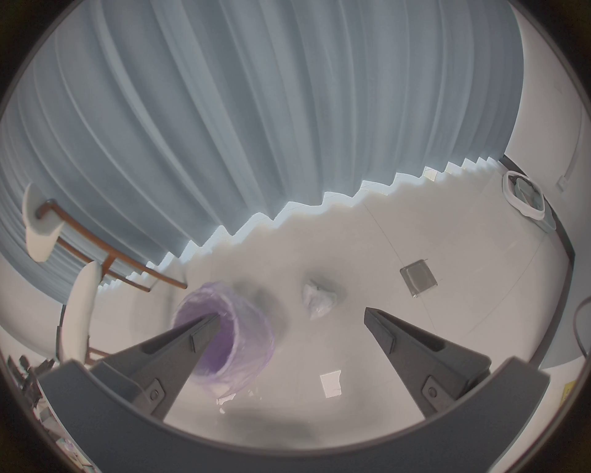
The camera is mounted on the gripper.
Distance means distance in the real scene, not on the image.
> How much distance lies between the point at [277, 252] and the point at [396, 264], point to point?
485 millimetres
> distance from the point at [280, 339] to the point at [272, 272]?
259 millimetres
> Which of the point at [272, 272] and the point at [280, 339] is the camera farther from?
The point at [272, 272]
> How far off is the point at [277, 252] from whoever took this picture?
686 millimetres
> Is the point at [351, 297] nearer to the point the photo was taken from than the point at [250, 285]?
Yes
> The point at [396, 264] — depth?
532 millimetres
